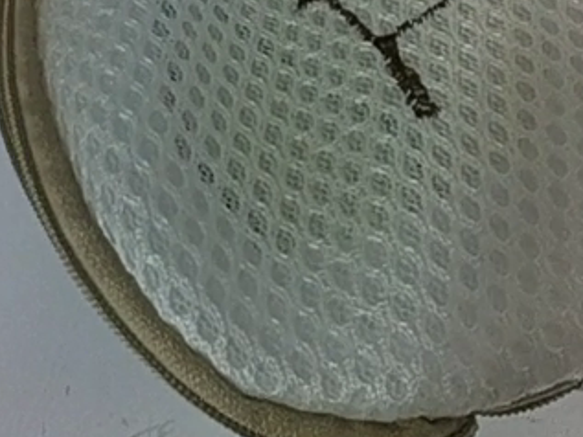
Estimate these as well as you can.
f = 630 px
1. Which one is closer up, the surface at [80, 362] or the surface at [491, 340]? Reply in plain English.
It's the surface at [491, 340].
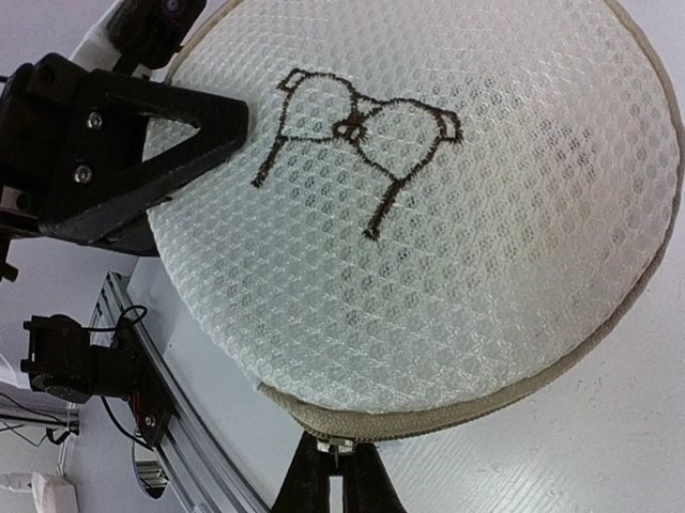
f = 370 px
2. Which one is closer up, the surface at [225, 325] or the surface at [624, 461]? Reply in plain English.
It's the surface at [225, 325].
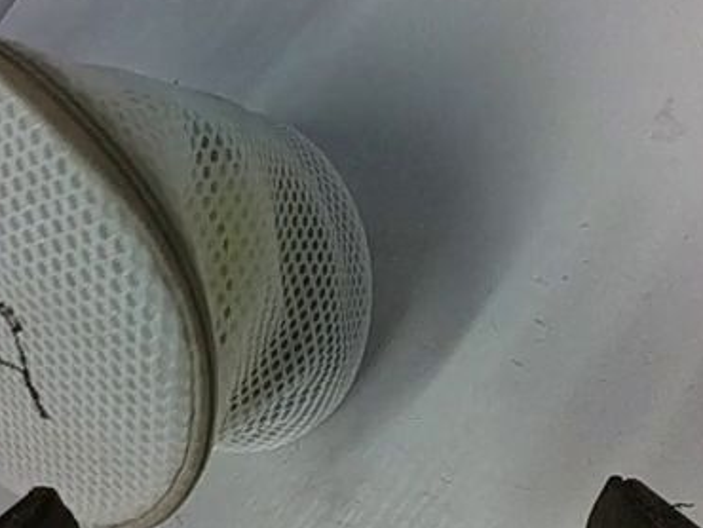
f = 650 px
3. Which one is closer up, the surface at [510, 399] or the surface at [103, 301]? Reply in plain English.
It's the surface at [103, 301].
